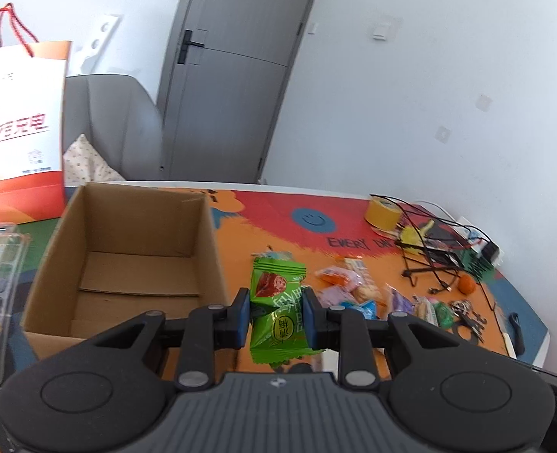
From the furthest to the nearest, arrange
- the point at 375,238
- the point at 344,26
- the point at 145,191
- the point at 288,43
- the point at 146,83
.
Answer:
the point at 288,43, the point at 146,83, the point at 344,26, the point at 375,238, the point at 145,191

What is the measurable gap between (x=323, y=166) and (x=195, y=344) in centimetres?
151.6

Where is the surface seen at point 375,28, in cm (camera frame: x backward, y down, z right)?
(-109.1, -97.2, 47.6)

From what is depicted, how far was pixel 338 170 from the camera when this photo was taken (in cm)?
140.6

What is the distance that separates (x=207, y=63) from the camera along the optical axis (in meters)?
1.604

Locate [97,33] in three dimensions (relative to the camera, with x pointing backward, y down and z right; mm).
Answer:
(-1147, -1155, -1082)

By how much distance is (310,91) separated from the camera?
1.622m

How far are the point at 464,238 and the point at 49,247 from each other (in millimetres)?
942

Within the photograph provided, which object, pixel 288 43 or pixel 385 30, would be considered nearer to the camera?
pixel 385 30

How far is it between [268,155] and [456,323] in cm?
192.9

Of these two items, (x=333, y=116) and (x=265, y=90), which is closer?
(x=333, y=116)

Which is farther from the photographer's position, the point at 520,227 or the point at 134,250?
the point at 520,227

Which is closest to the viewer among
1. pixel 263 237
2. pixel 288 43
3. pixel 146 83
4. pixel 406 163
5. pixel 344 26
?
pixel 263 237

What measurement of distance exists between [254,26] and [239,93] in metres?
0.498

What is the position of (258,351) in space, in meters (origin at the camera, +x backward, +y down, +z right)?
(-0.132, 0.062, -0.010)

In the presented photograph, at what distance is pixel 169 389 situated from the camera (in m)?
0.055

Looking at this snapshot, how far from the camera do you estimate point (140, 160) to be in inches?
33.80

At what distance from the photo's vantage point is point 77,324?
8.82 inches

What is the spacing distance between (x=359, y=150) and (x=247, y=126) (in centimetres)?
101.7

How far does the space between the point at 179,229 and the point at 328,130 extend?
1.310 meters

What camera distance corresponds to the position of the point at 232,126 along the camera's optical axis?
1.942 meters

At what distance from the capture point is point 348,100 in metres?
1.321

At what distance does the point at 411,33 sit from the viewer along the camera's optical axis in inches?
35.89
